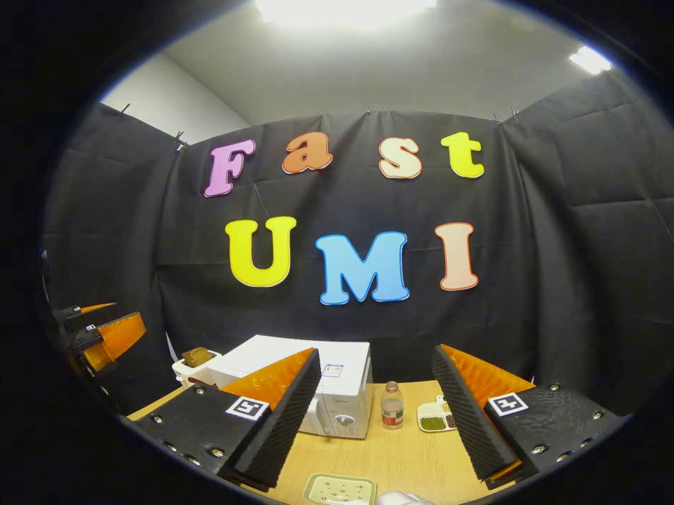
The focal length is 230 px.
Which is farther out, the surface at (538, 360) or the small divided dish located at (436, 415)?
The surface at (538, 360).

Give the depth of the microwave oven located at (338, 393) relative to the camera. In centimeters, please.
Roughly 38.7 centimeters.

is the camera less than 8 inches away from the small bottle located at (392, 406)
No.

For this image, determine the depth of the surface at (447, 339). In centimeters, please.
Roughly 75.6 centimeters.

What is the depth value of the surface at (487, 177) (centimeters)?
Roughly 81.5 centimeters.

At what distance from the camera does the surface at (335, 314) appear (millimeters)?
Roughly 856 millimeters.

